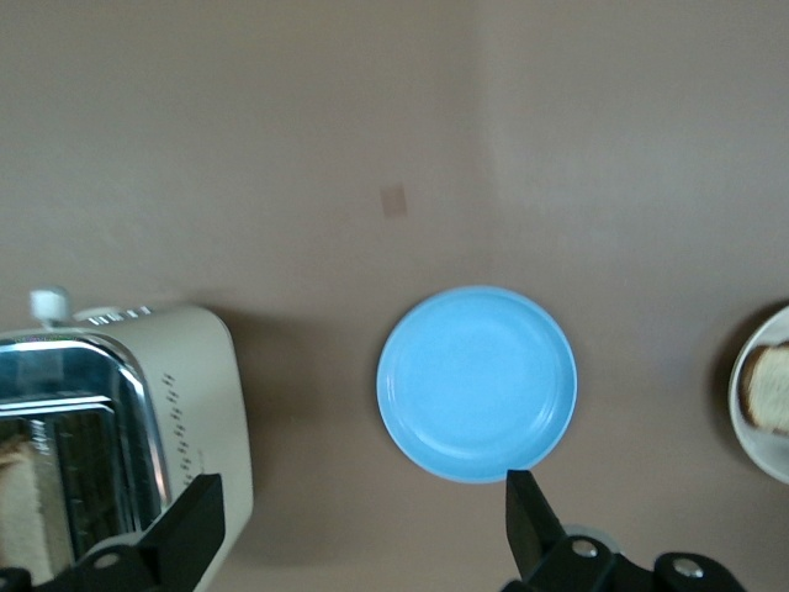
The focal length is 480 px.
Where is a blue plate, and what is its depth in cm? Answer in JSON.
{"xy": [477, 381], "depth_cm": 48.8}
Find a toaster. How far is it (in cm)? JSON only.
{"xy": [121, 401], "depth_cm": 31.8}
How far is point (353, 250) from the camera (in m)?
0.485
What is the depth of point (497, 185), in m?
0.476
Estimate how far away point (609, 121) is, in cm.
46.7
